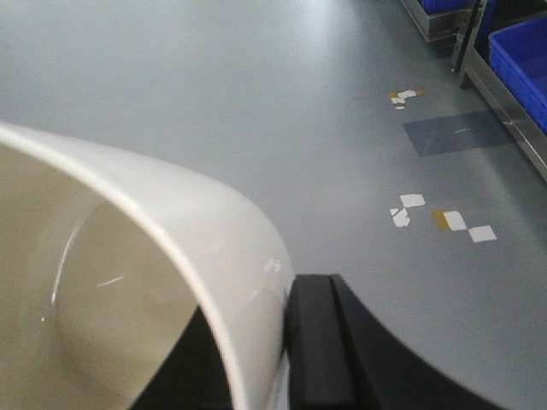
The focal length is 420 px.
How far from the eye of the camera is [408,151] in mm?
1480

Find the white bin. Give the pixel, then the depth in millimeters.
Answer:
[128,248], 176 millimeters

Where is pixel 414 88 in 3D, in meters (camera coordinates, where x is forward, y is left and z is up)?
(1.684, -0.562, 0.408)

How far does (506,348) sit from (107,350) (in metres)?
1.102

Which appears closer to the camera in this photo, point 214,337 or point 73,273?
point 214,337

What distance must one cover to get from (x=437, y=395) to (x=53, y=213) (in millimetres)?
148

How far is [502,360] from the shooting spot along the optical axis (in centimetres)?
100.9

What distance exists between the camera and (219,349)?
0.275ft

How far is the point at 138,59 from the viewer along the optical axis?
2020mm

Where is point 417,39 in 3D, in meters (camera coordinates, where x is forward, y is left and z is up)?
(1.891, -0.641, 0.674)

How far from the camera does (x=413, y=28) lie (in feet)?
6.381

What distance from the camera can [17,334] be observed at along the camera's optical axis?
0.550 ft

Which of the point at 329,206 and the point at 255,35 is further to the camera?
the point at 255,35

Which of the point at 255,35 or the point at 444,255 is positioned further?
the point at 255,35

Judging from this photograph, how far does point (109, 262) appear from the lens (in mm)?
177

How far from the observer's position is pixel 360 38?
77.27 inches

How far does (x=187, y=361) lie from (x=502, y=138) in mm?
1613

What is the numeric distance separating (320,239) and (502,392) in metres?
0.589
